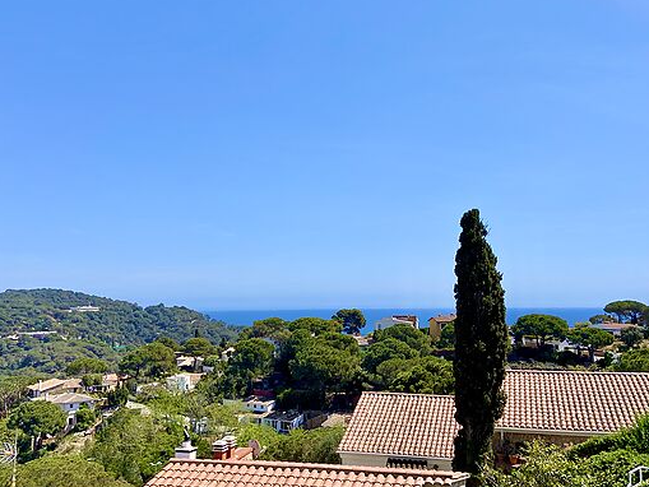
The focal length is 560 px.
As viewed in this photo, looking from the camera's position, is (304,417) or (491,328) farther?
(304,417)

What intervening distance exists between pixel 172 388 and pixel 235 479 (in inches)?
2325

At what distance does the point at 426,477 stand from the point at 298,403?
49.7 metres

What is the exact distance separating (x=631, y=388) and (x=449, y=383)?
774 inches

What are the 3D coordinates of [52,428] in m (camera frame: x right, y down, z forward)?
(-27.03, 18.53, 58.10)

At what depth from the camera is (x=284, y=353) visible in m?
66.5

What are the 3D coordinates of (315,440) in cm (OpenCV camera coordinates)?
(-40, 940, 2721)

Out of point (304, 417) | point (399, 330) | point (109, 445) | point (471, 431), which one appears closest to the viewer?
point (471, 431)

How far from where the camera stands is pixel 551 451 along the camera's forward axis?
9.15 metres

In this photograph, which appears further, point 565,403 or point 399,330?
point 399,330

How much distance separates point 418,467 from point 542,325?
165 feet

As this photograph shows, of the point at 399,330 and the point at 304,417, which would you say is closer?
the point at 304,417

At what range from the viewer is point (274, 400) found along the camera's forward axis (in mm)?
58638

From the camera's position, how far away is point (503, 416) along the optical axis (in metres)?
15.1

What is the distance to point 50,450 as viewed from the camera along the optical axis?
5381 centimetres

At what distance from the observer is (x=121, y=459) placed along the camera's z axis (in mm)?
31657

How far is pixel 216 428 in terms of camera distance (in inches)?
1413

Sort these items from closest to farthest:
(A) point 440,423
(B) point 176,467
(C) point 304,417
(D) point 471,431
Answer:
(B) point 176,467
(D) point 471,431
(A) point 440,423
(C) point 304,417

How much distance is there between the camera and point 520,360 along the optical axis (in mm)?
57203

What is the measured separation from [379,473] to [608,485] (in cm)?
404

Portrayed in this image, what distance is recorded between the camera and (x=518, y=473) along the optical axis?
840 centimetres

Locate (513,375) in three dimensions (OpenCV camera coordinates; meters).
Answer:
(6.00, 4.20, 17.79)

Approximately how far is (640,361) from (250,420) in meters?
30.6
